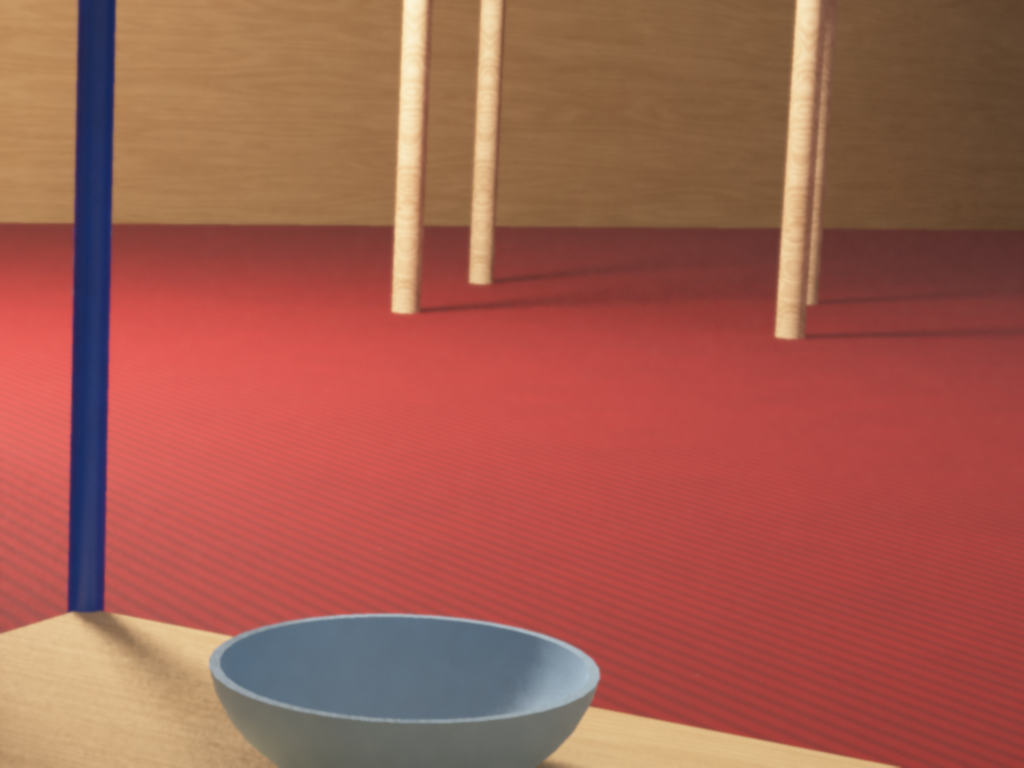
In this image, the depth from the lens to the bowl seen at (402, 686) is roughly 23.9 inches.
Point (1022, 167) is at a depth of 168.0 inches.
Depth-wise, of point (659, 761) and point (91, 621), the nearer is point (659, 761).
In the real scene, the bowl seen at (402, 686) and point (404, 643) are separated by 0.5 inches, point to point.
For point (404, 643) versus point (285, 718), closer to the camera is point (285, 718).
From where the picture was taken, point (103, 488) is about 28.6 inches away.
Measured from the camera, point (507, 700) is 23.5 inches away.
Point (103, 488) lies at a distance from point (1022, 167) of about 149.0 inches.
